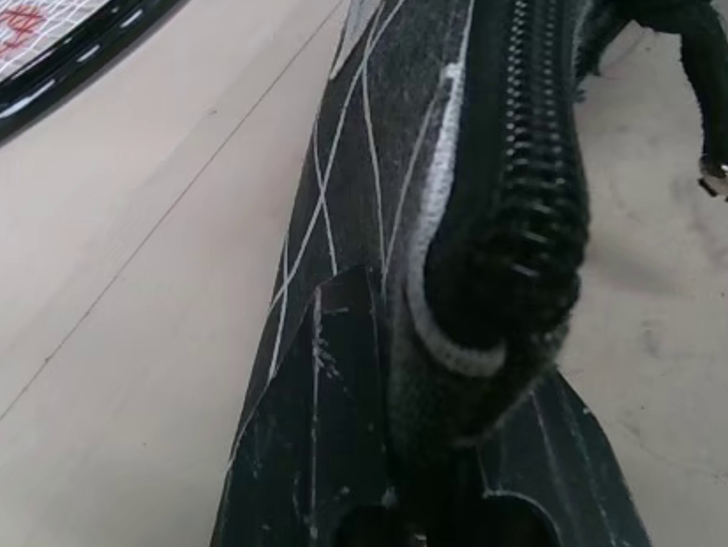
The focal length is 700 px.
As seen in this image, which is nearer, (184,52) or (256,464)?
(256,464)

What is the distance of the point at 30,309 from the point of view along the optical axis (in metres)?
0.23

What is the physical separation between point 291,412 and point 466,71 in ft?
0.12

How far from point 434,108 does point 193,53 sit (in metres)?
0.27

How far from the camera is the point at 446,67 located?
71 millimetres

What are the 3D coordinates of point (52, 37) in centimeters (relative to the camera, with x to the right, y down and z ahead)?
(-16.2, -12.3, 34.7)

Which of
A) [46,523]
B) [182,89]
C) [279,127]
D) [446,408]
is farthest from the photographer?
[182,89]

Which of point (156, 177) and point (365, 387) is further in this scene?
point (156, 177)

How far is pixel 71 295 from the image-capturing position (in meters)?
0.23

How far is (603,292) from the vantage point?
0.16m

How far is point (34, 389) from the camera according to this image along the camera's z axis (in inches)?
7.94

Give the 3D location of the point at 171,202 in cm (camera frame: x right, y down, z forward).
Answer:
(-6.7, -2.5, 23.9)

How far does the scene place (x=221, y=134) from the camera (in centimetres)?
25.7

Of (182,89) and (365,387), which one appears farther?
(182,89)

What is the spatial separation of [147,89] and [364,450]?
0.28 metres

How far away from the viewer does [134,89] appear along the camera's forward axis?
307 millimetres

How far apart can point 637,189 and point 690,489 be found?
0.07 m

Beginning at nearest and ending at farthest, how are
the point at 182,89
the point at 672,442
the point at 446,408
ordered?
the point at 446,408
the point at 672,442
the point at 182,89

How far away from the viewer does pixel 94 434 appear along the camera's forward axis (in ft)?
0.60

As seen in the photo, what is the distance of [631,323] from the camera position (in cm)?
15.0

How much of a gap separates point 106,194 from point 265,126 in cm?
6.7

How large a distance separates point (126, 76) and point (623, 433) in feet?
0.90

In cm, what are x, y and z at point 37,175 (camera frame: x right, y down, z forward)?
(-13.8, -4.2, 28.6)
